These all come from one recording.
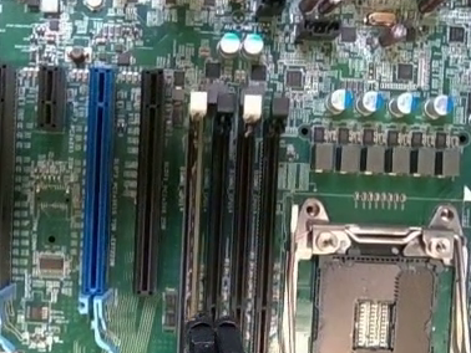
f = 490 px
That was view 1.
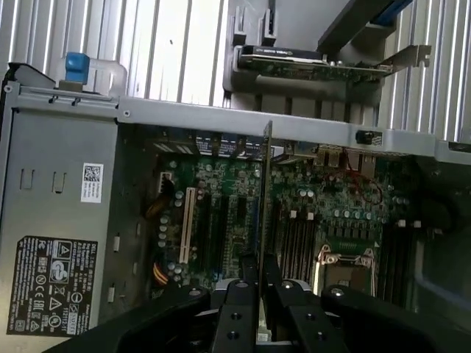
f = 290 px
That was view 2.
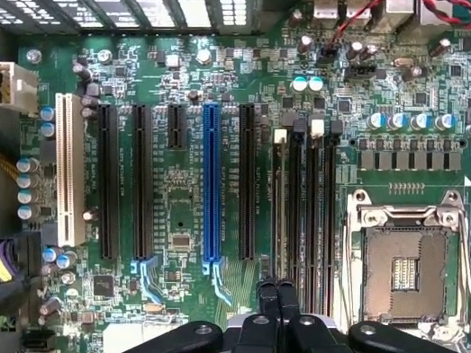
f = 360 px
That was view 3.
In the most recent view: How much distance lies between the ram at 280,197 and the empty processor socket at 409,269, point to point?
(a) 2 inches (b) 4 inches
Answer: (b) 4 inches
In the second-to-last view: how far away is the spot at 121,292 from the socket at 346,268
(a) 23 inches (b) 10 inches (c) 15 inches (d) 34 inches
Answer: (b) 10 inches
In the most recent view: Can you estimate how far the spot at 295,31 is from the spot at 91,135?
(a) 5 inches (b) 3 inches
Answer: (a) 5 inches
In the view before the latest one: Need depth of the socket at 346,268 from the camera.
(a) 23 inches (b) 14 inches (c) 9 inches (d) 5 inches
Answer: (b) 14 inches
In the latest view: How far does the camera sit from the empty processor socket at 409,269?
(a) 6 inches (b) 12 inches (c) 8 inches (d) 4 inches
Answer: (c) 8 inches
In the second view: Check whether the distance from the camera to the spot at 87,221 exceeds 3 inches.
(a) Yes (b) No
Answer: (a) Yes
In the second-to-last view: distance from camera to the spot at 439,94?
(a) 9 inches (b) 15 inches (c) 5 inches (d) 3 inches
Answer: (b) 15 inches
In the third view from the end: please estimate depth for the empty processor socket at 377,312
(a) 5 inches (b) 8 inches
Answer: (b) 8 inches
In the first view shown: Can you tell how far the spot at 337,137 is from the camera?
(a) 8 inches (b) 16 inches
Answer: (a) 8 inches
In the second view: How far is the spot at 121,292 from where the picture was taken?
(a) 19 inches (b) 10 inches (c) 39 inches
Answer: (b) 10 inches
